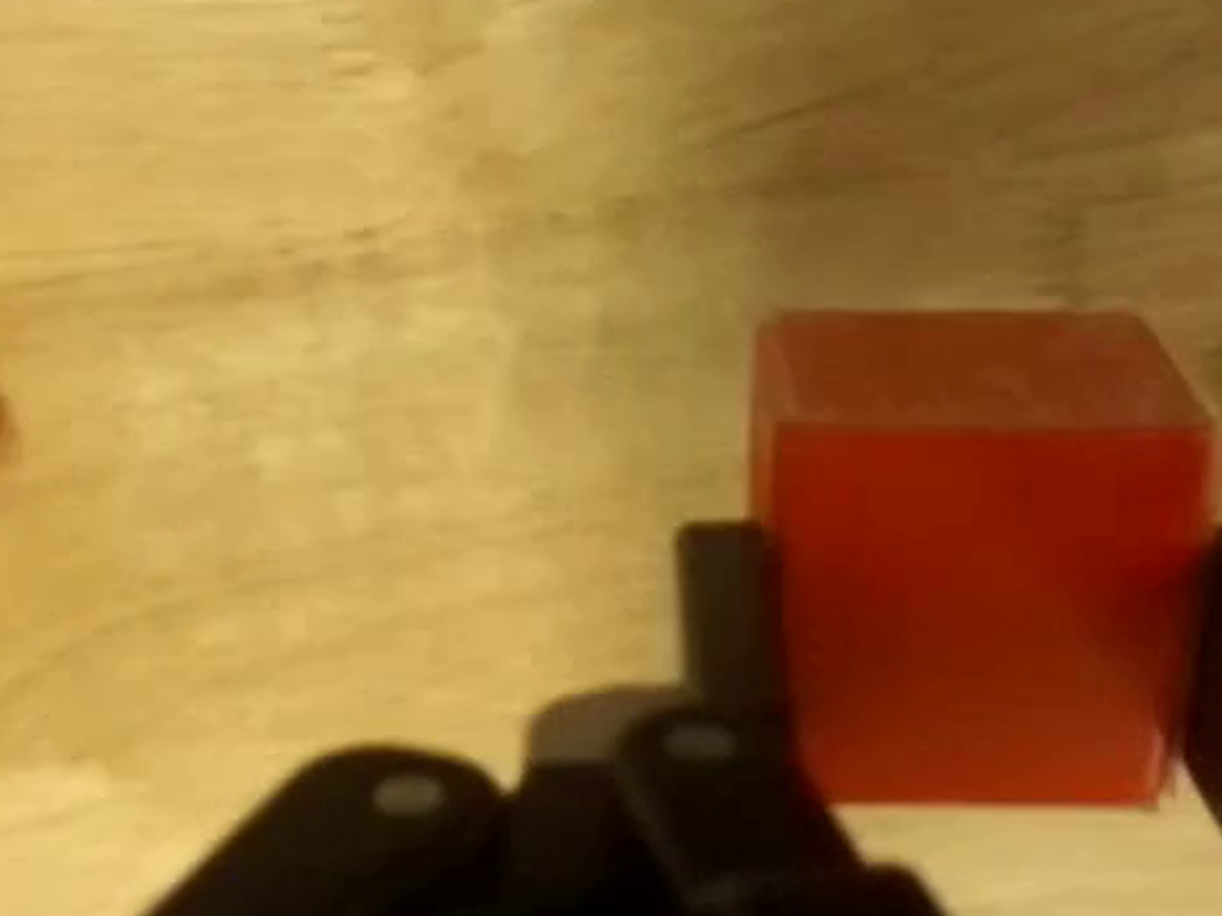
How wide is the red block at column 977, row 440, so I know how far to open the claw (inches)?
1.4 in
